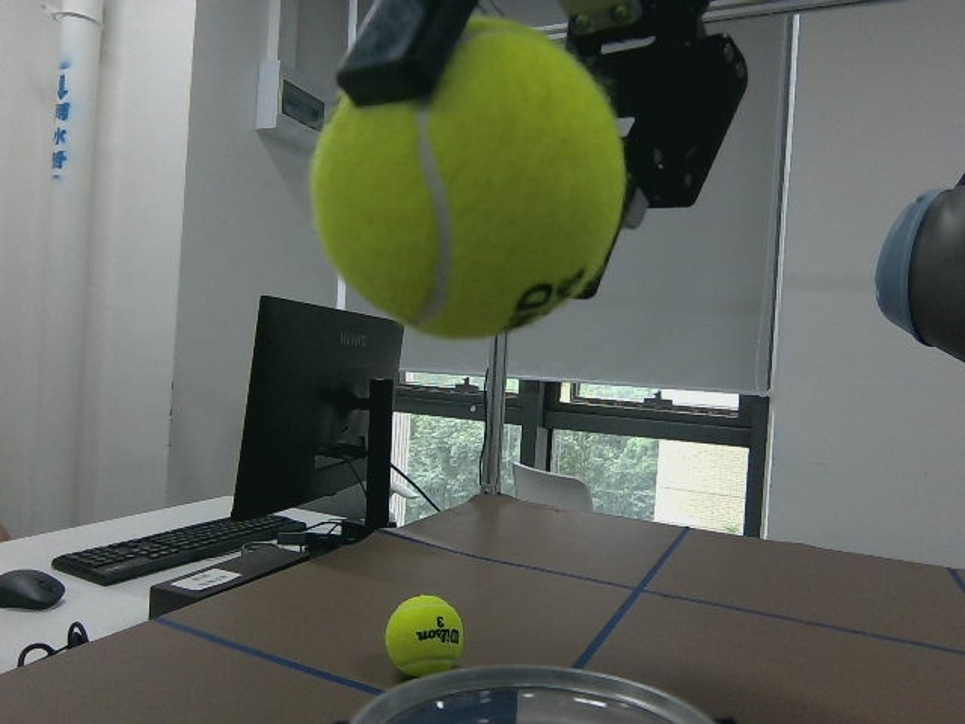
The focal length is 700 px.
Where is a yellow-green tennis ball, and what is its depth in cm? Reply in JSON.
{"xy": [471, 199], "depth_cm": 13.6}
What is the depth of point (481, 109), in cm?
13.4
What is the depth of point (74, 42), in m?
2.161
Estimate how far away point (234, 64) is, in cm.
232.2
